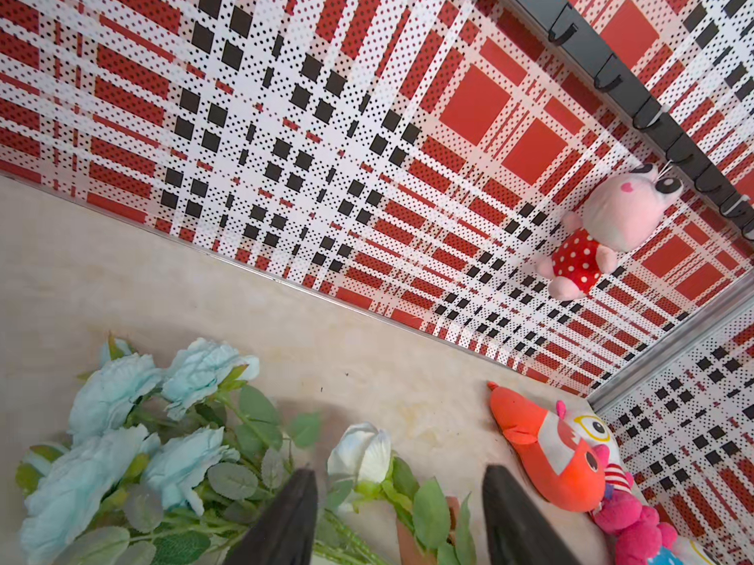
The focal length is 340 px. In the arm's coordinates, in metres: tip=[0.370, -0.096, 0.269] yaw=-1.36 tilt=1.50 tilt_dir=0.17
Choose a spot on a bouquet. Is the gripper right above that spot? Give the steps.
Bouquet: pixel (129, 453)
Going straight down, the gripper lands: below the image
Gap right in the image ≈ -0.089 m
Gap up in the image ≈ 0.061 m
Image right, in the arm's axes = (cos(yaw), sin(yaw)) = (cos(-1.36), sin(-1.36)) = (0.209, -0.978)
Image up, in the arm's axes = (-sin(yaw), cos(yaw)) = (0.978, 0.209)
Move = gap right * image right + gap up * image up = -0.089 * (0.209, -0.978) + 0.061 * (0.978, 0.209) = (0.041, 0.100) m
Goal = tip + move = (0.370, -0.096) + (0.041, 0.100) = (0.411, 0.004) m
Distance to move = sqrt(0.041^2 + 0.100^2) = 0.108 m
Lined up (within 0.02 m)? 0.108 >= 0.02, so no
